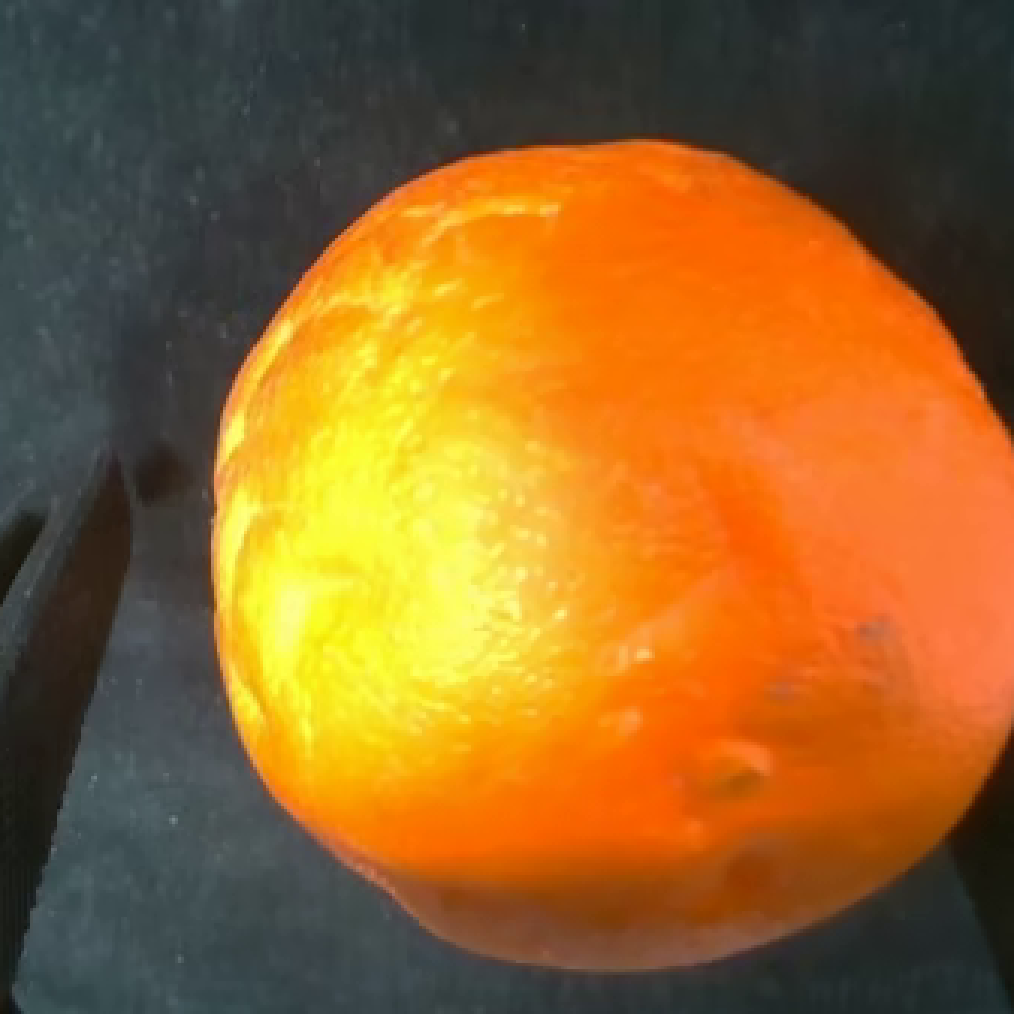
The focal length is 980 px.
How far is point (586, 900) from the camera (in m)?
0.07
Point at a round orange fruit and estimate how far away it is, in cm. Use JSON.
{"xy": [632, 583], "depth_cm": 6.2}
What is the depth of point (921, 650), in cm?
6.6
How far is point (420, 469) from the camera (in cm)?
6.6
